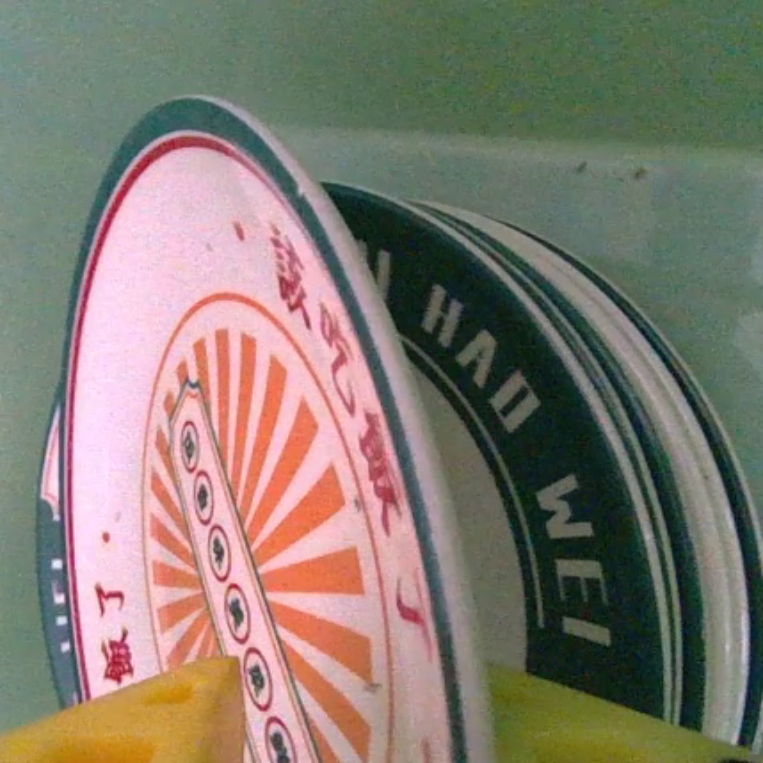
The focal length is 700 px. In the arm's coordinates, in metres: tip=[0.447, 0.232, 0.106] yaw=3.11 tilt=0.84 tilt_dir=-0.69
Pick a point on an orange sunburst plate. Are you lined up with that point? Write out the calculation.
Orange sunburst plate: pixel (249, 481)
Going straight down, the gripper lands at: (592, 588)
Offset right in the picture ≈ -0.030 m
Offset up in the picture ≈ 0.027 m
Picture right, in the arm's axes = (cos(yaw), sin(yaw)) = (cos(3.11), sin(3.11)) = (-1.000, 0.032)
Picture up, in the arm's axes = (-sin(yaw), cos(yaw)) = (-0.032, -1.000)
Move = offset right · picture right + offset up · picture up = -0.030 · (-1.000, 0.032) + 0.027 · (-0.032, -1.000) = (0.029, -0.028) m
New position = tip + move = (0.447, 0.232) + (0.029, -0.028) = (0.476, 0.204) m
Length of the move = √(0.029² + (-0.028)²) = 0.040 m
Lined up (within 0.02 m)? 0.040 ≥ 0.02, so no
